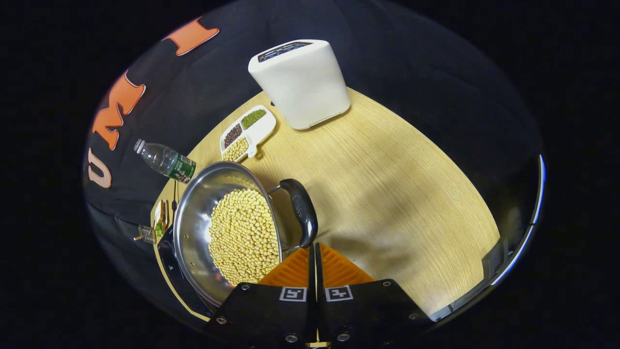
Input: What's the distance to the point at (376, 211) from the camera position in mm? Number only.
Output: 170
Input: The point at (234, 253) — depth in mm? Number only.
Output: 206
Input: Not the pixel distance, the real one: how far is the point at (271, 175) from the point at (346, 208) in mm? Number only.
Output: 137
Input: Estimate the distance between the camera and the point at (346, 208). I need it in mm. Number only.
Output: 186
